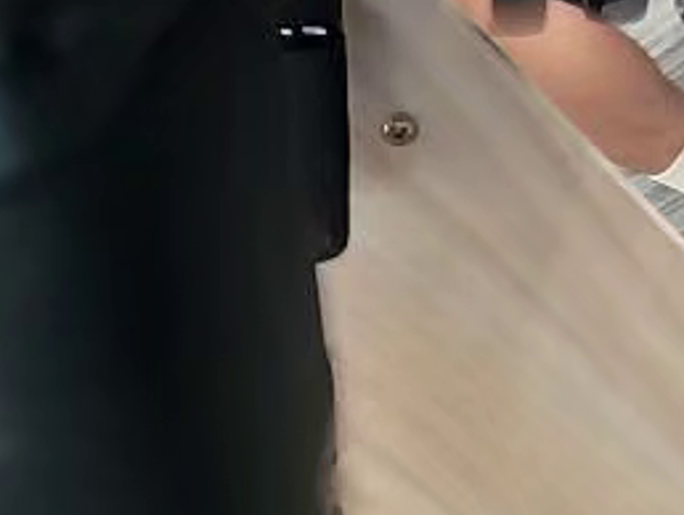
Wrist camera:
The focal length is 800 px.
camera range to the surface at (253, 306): 7 centimeters
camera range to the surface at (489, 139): 18 centimeters
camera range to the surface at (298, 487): 8 centimeters
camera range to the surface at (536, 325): 21 centimeters
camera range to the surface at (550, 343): 21 centimeters
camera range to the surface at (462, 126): 18 centimeters
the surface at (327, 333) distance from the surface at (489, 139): 6 centimeters
